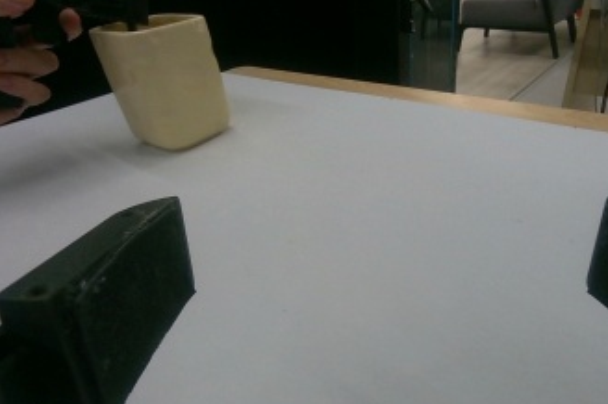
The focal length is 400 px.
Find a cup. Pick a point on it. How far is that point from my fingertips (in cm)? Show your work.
Where the fingertips would meet: at (392, 243), depth ≈ 11.2 cm
Cup: at (158, 60), depth ≈ 34.6 cm
Ahead = object depth - fingertip depth = 34.6 - 11.2 = 23.4 cm
Right of the fingertips ≈ -18.3 cm
Down from the fingertips ≈ -14.5 cm
Distance = √(ahead² + right² + down²) = √(23.4² + (-18.3)² + (-14.5)²) = 33.1 cm
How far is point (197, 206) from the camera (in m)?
0.310
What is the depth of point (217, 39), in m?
1.176
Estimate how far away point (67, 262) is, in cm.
6.2
